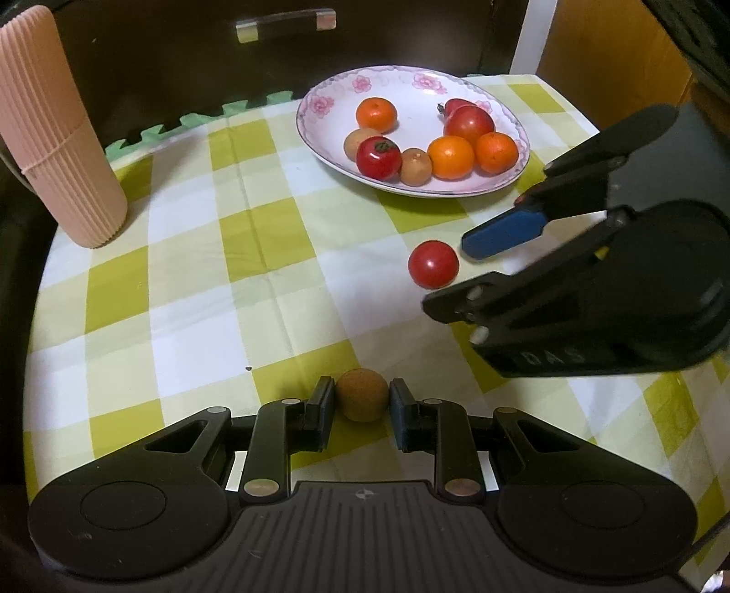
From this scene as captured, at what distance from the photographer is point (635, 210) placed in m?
0.075

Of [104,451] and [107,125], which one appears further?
[107,125]

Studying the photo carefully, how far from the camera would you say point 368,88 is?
0.885ft

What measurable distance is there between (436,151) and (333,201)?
80mm

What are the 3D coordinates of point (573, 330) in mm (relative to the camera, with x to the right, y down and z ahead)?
(51, 5, 73)

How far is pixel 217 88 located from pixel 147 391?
286 mm

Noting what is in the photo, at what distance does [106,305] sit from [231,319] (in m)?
0.096

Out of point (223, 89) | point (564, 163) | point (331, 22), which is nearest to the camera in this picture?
point (564, 163)

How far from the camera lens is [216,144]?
0.254 meters

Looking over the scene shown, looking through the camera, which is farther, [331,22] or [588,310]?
[331,22]

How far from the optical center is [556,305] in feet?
0.284

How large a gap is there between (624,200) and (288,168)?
226 mm

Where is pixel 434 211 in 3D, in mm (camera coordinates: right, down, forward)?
(48, -68, 229)

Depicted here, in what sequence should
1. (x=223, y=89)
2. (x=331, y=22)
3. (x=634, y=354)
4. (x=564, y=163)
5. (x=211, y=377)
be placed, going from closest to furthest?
(x=634, y=354), (x=564, y=163), (x=211, y=377), (x=331, y=22), (x=223, y=89)

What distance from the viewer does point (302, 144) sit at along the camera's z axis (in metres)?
0.255

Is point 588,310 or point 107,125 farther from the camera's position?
point 107,125

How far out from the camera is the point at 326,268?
0.203 metres

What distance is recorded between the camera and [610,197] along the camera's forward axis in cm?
8.8

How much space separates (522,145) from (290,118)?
0.202m

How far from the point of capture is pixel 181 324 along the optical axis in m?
0.180

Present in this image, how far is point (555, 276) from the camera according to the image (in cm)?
9.7

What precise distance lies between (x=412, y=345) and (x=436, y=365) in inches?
0.69

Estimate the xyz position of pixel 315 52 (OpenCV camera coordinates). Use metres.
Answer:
(-0.049, -0.254, 0.265)
